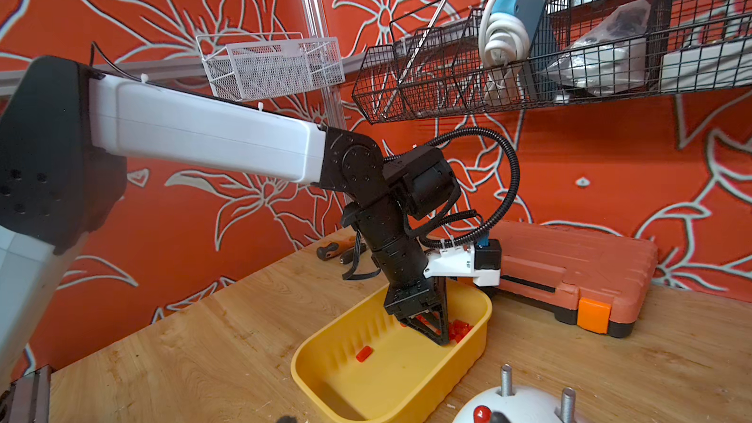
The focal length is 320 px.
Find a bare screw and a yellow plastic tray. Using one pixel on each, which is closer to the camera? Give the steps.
Bare screw: at (568, 395), depth ≈ 20.3 cm
Yellow plastic tray: at (375, 399), depth ≈ 39.1 cm
Depths: 20.3 < 39.1
Closer: bare screw
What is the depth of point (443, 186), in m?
0.416
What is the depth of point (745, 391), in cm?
32.6
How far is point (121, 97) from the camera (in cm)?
27.0
